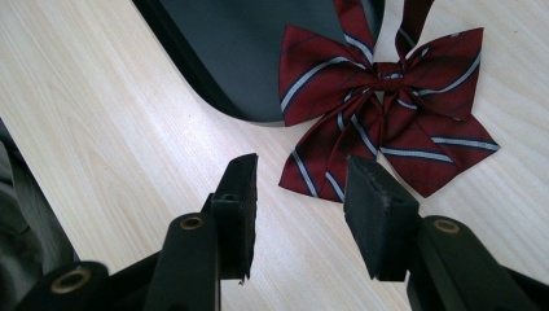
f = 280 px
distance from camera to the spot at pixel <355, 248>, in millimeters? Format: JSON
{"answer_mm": 207}

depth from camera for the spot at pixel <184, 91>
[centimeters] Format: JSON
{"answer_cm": 24.4}

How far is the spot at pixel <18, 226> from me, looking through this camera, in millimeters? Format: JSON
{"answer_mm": 348}

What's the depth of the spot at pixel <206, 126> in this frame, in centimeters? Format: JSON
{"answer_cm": 23.9}

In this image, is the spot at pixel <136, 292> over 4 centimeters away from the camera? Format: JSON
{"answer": true}

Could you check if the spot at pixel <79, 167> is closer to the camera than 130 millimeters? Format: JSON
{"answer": false}

